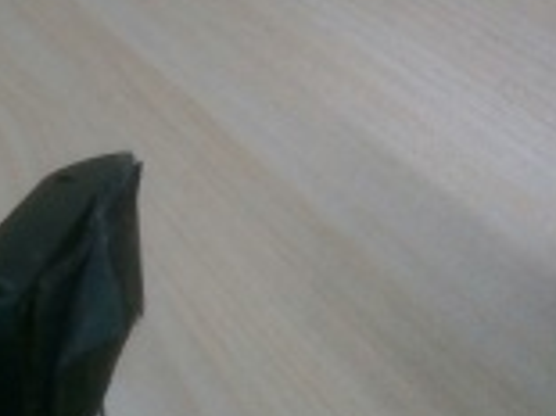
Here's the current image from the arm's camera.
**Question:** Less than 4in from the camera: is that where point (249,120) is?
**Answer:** Nope.

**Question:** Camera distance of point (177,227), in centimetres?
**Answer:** 16.0

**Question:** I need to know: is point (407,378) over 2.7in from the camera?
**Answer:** Yep.

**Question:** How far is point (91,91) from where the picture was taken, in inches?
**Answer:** 7.2

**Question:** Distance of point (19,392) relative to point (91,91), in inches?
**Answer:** 4.9

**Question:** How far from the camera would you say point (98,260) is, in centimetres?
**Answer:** 8.4

